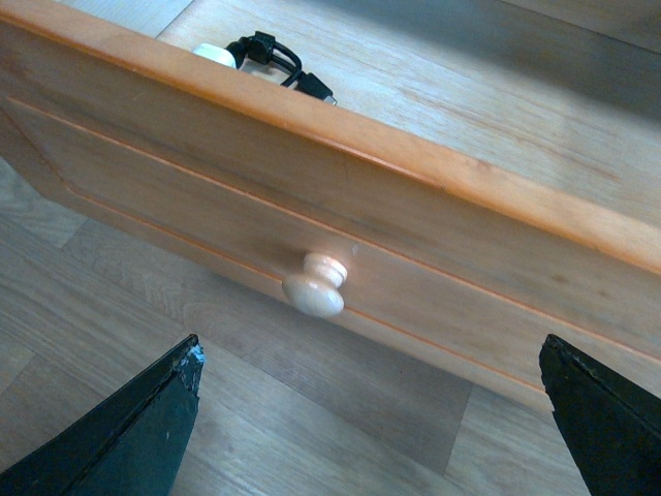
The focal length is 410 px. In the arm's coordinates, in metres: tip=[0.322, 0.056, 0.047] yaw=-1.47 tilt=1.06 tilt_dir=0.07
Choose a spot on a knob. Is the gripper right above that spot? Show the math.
Knob: at (311, 289)
Where the gripper would land: (309, 462)
Gap right in the image ≈ -0.013 m
Gap up in the image ≈ 0.033 m
Image right, in the arm's axes = (cos(yaw), sin(yaw)) = (cos(-1.47), sin(-1.47)) = (0.101, -0.995)
Image up, in the arm's axes = (-sin(yaw), cos(yaw)) = (0.995, 0.101)
Move = gap right · image right + gap up · image up = -0.013 · (0.101, -0.995) + 0.033 · (0.995, 0.101) = (0.032, 0.016) m
New position = tip + move = (0.322, 0.056) + (0.032, 0.016) = (0.354, 0.072) m
Distance to move = √(0.032² + 0.016²) = 0.036 m
Lined up (within 0.02 m)? 0.036 ≥ 0.02, so no
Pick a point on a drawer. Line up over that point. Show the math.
Drawer: at (467, 330)
Where the gripper would land: (309, 462)
Gap right in the image ≈ 0.051 m
Gap up in the image ≈ 0.026 m
Image right, in the arm's axes = (cos(yaw), sin(yaw)) = (cos(-1.47), sin(-1.47)) = (0.101, -0.995)
Image up, in the arm's axes = (-sin(yaw), cos(yaw)) = (0.995, 0.101)
Move = gap right · image right + gap up · image up = 0.051 · (0.101, -0.995) + 0.026 · (0.995, 0.101) = (0.031, -0.048) m
New position = tip + move = (0.322, 0.056) + (0.031, -0.048) = (0.353, 0.008) m
Distance to move = √(0.031² + (-0.048)²) = 0.057 m
Lined up before the move (within 0.02 m)? 0.057 ≥ 0.02, so no
